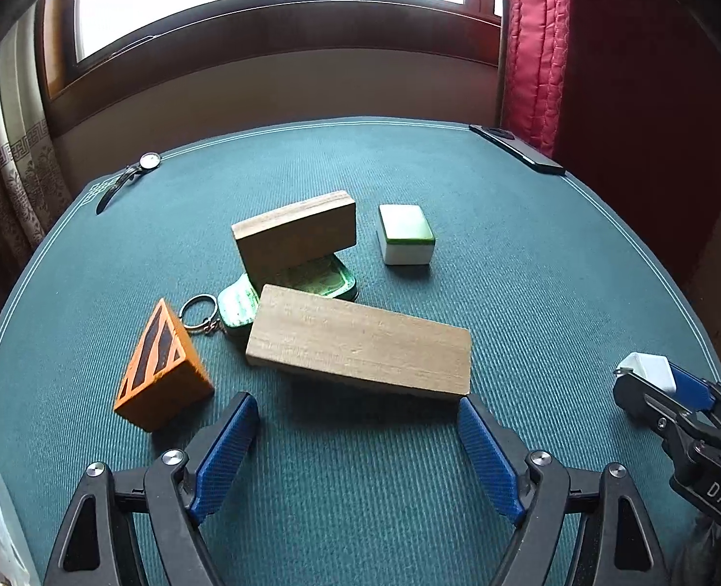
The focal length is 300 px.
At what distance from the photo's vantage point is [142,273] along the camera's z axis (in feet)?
0.569

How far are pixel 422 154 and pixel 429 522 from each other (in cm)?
33.4

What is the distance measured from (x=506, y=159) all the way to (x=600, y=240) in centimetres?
17.2

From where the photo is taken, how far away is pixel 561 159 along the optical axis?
39.2 cm

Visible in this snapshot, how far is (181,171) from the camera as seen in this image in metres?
0.291

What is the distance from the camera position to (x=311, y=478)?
0.323 ft

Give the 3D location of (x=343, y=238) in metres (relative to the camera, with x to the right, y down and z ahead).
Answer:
(-0.008, -0.028, 0.151)

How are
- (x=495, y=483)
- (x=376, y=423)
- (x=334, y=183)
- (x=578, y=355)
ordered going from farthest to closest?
(x=334, y=183), (x=578, y=355), (x=376, y=423), (x=495, y=483)

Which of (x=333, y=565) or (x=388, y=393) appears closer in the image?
(x=333, y=565)

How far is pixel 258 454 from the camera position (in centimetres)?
10.3

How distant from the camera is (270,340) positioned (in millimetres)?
105

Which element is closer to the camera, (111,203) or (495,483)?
(495,483)

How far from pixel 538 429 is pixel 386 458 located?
0.074 metres

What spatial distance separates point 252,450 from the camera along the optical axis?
10.4cm

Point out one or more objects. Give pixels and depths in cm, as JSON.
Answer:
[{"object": "green tin", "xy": [238, 308], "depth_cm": 12.9}, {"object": "smaller wooden block", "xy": [296, 238], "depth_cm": 13.6}, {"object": "long wooden block", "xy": [359, 347], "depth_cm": 11.0}, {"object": "orange wedge", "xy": [162, 368], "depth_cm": 9.4}, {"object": "green-topped white tile", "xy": [407, 233], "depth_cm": 16.8}, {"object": "green desk", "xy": [548, 287], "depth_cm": 17.5}]

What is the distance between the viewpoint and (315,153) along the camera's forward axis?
0.978ft

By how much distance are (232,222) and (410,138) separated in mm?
258

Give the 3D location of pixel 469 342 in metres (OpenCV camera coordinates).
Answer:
(0.047, 0.021, 0.121)
